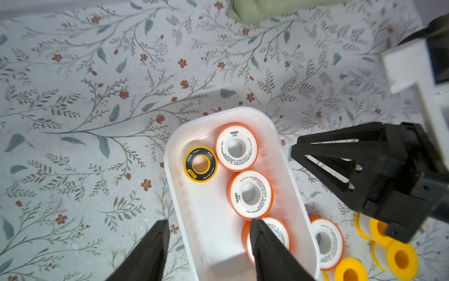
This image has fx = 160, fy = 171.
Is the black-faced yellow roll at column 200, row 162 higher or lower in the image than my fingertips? Higher.
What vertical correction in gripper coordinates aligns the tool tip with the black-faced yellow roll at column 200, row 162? Down 6.0 centimetres.
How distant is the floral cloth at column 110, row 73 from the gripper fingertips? About 29.4 centimetres.
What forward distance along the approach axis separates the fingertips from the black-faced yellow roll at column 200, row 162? About 15.2 centimetres.
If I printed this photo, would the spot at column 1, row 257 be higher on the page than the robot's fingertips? No.
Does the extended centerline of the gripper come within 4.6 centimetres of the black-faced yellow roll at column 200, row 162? No.
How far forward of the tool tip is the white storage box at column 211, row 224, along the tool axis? About 10.2 centimetres.
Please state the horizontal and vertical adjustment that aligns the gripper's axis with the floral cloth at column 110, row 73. Left 17.8 centimetres, up 6.0 centimetres.
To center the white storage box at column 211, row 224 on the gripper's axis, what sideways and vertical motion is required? Left 0.4 centimetres, down 13.7 centimetres.
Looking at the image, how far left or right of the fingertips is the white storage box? Left 0.4 centimetres.
